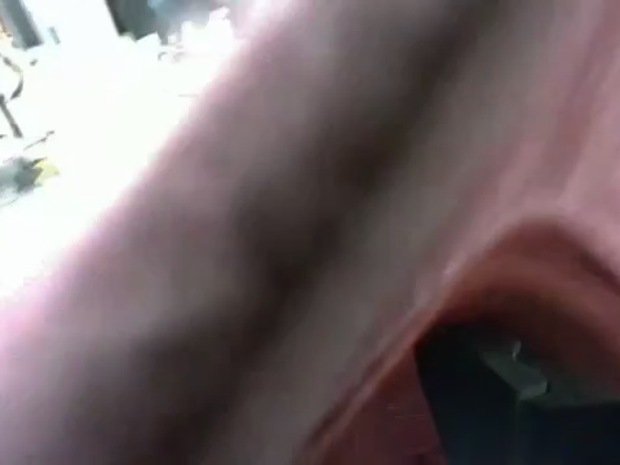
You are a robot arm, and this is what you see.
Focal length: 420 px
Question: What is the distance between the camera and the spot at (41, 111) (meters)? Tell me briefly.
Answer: Its depth is about 3.58 metres.

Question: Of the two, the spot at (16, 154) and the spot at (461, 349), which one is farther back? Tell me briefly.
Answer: Looks like the spot at (16, 154).

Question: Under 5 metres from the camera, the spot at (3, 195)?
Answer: yes

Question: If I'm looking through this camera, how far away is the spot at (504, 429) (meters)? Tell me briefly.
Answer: Close to 0.06 metres.

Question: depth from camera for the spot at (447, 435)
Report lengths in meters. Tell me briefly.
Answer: That's 0.08 metres.

